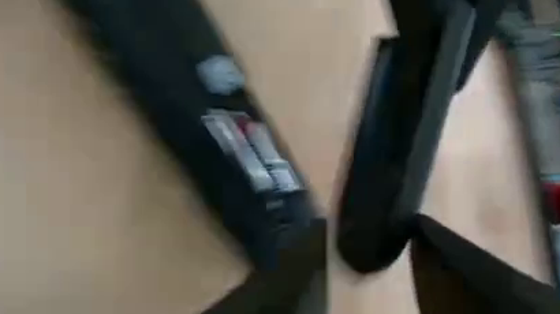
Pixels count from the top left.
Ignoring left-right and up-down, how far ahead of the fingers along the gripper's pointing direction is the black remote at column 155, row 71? Around 4.6 centimetres
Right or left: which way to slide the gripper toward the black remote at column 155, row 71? Left
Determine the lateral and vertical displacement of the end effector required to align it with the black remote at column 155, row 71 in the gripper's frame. 6.5 centimetres to the left / 3.5 centimetres up
